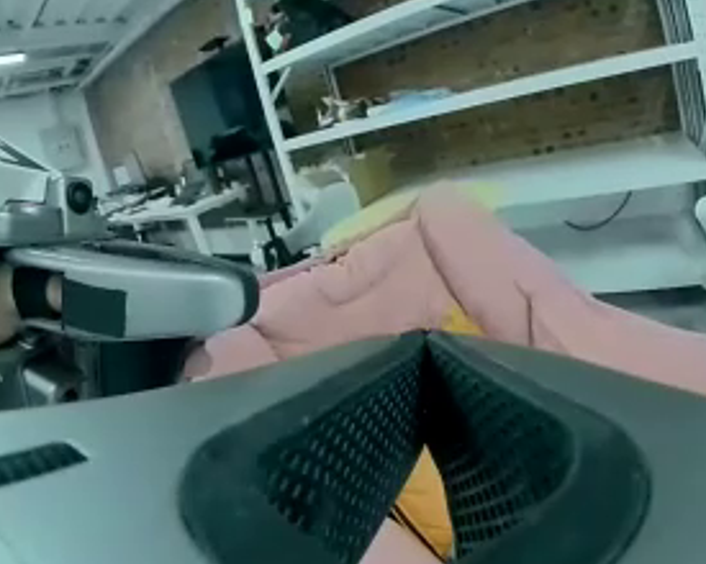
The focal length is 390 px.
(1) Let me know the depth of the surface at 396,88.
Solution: Its depth is about 2085 millimeters.
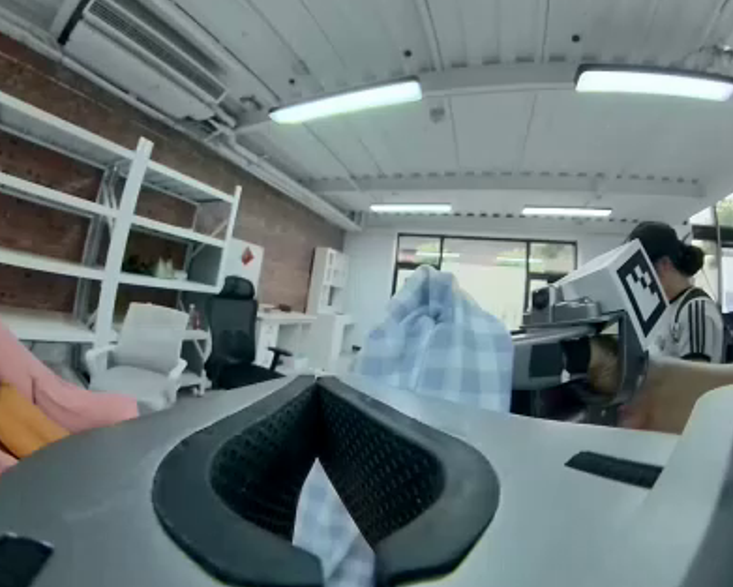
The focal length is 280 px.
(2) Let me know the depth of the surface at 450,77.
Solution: Its depth is about 1681 millimeters.
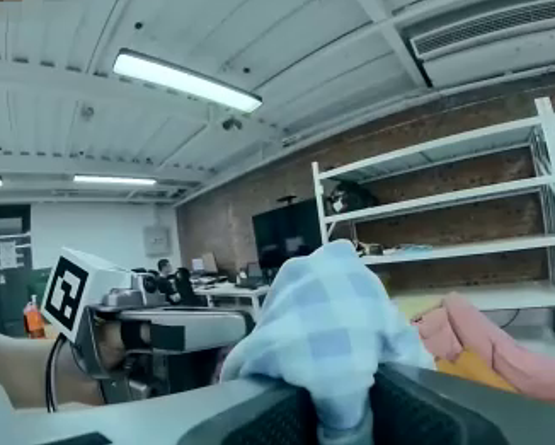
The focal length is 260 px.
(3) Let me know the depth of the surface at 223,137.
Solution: Its depth is about 3832 millimeters.
